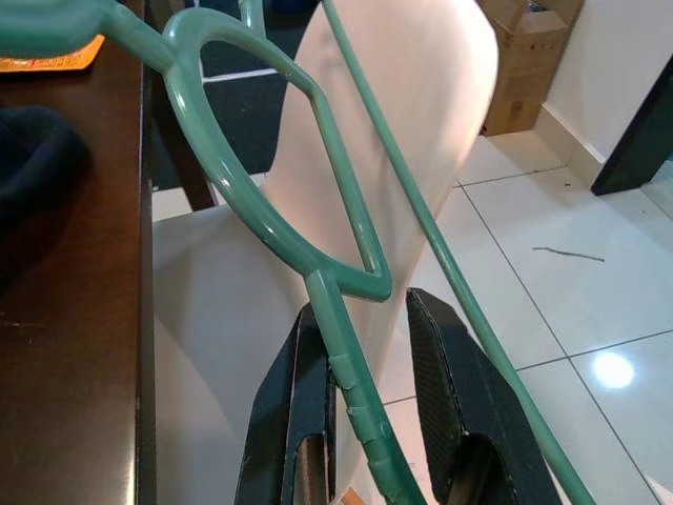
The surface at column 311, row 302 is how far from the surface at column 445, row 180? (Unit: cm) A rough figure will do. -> 18 cm.
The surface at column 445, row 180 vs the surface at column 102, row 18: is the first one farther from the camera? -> Yes.
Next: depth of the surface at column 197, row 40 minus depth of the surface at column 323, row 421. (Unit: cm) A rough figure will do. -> 3 cm.
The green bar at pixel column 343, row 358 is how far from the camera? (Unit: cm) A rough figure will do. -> 8 cm.
